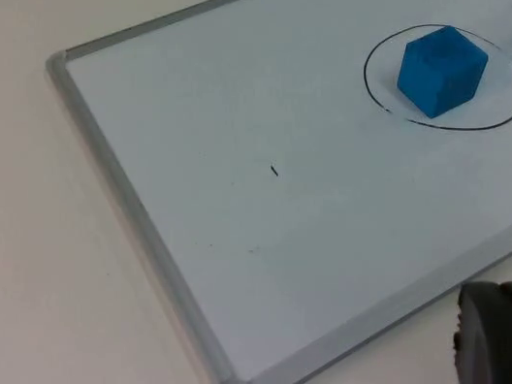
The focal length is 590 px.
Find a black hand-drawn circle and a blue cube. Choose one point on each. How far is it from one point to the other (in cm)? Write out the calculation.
Black hand-drawn circle: pixel (423, 25), depth ≈ 60.6 cm
Blue cube: pixel (442, 68), depth ≈ 48.6 cm
Gap in the image plane ≈ 6.4 cm
Depth gap = 60.6 − 48.6 = 12.0 cm
Distance = √(gap in the image plane² + depth gap²) = √(6.4² + 12.0²) = 13.6 cm
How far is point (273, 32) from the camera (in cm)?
60.5
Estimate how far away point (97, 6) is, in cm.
64.7
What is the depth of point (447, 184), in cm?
47.1
